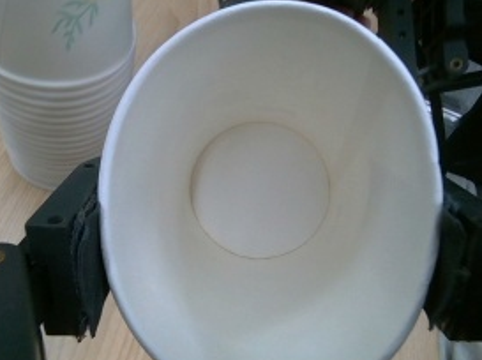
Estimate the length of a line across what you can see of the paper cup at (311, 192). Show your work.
Real size ≈ 7.1 cm
Endpoints: (99, 192), (440, 192)
Size in pixels = 440 - 99 = 341 px
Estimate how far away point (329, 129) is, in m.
0.112
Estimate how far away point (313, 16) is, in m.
0.081
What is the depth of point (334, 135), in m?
0.111
